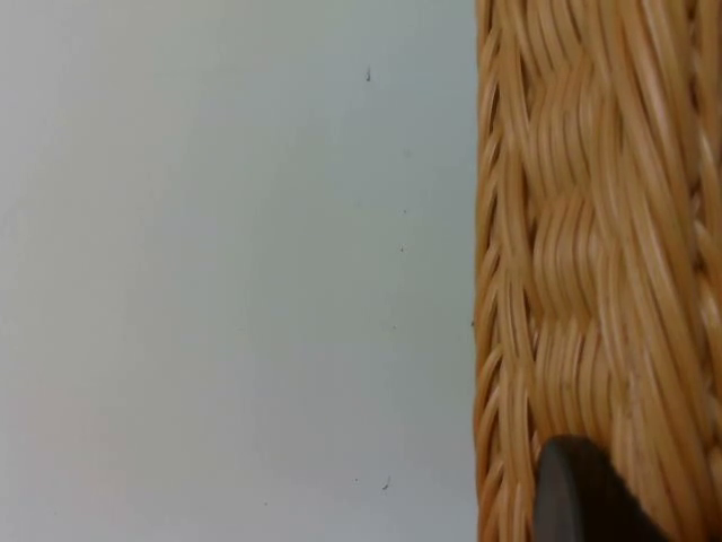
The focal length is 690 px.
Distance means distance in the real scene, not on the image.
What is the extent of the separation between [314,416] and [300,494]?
0.031 metres

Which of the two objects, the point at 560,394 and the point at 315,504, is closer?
the point at 560,394

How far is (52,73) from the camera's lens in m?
0.255

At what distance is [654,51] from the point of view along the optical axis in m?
0.100

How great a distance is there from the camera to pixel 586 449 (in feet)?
0.356

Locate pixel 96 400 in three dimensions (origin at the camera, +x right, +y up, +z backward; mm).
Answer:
(-97, -42, -252)

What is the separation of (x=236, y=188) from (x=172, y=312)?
57mm

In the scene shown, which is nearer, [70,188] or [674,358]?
[674,358]

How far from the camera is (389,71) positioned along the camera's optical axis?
0.323 meters

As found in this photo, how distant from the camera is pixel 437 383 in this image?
0.319 metres

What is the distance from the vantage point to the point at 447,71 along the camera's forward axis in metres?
0.338

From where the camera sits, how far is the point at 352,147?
12.20 inches

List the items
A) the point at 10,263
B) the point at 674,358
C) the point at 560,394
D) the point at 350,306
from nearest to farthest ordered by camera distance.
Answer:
the point at 674,358
the point at 560,394
the point at 10,263
the point at 350,306

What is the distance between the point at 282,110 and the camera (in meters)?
0.296

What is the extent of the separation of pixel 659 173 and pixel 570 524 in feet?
0.164

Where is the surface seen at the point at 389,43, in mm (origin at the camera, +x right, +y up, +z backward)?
(11, 112, -324)

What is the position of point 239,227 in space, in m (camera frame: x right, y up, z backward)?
(-0.051, 0.023, -0.282)

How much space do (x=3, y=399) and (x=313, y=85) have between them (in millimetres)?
174

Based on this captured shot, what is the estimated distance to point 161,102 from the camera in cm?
27.3

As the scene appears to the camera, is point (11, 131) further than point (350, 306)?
No

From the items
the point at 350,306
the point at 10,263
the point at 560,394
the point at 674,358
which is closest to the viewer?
the point at 674,358

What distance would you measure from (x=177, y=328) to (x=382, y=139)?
0.414 feet
